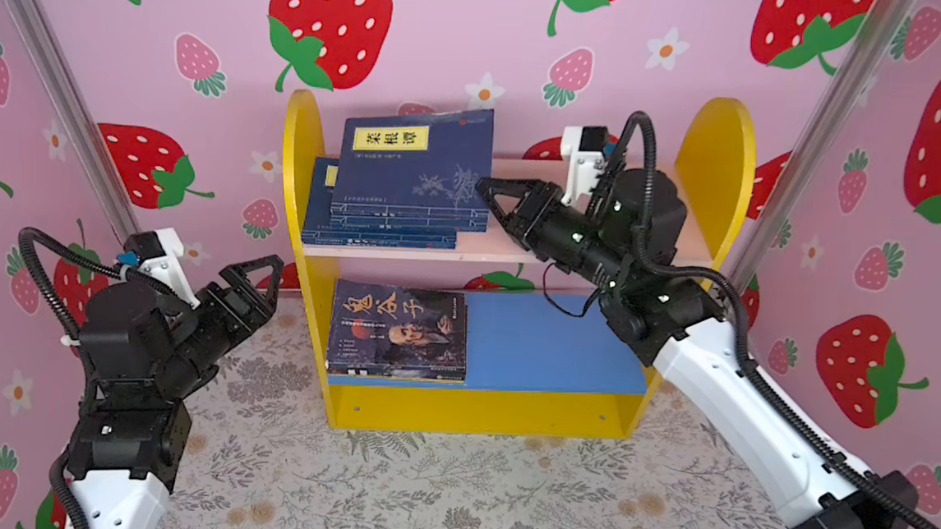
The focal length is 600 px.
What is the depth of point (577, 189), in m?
0.649
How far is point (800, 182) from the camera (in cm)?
104.2
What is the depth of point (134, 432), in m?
0.499
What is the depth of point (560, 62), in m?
0.925
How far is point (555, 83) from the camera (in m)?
0.954
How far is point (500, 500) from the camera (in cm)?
95.5
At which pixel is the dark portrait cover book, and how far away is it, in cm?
(378, 329), 93.3 cm
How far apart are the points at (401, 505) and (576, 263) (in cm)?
50.1
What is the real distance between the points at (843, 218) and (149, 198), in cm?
118.1
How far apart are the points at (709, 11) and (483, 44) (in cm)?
64.5
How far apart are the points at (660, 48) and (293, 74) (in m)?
0.563
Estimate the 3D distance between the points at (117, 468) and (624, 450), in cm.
80.1
